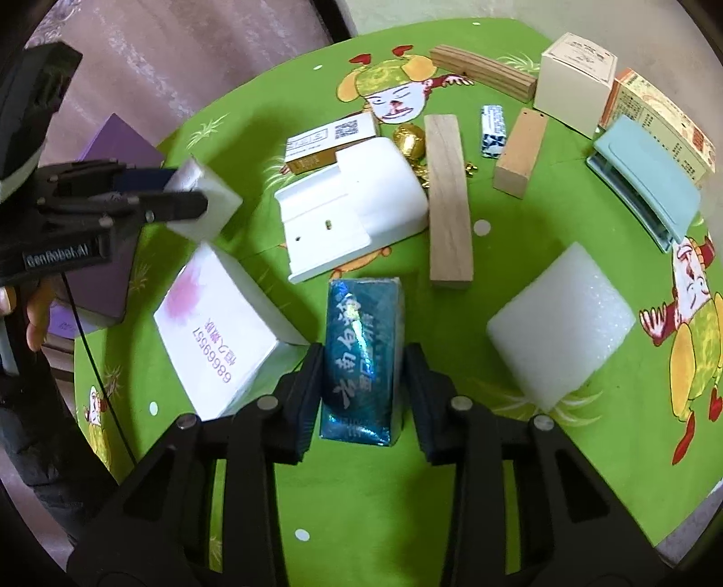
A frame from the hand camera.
Which object lies further away from the lens, pixel (285, 159) or pixel (312, 65)? -> pixel (312, 65)
Range to pixel (506, 421)? -> around 6.9 cm
Ranking pixel (292, 156) and pixel (413, 440) by distance from the camera, which comes out farther? -> pixel (292, 156)
Pixel (302, 246) is how far from the camera? -> around 16.0 cm
distance camera pixel (575, 233) -> around 11.9 cm
Could you work out the distance between pixel (312, 65) and pixel (413, 440)? -> around 35.8 cm
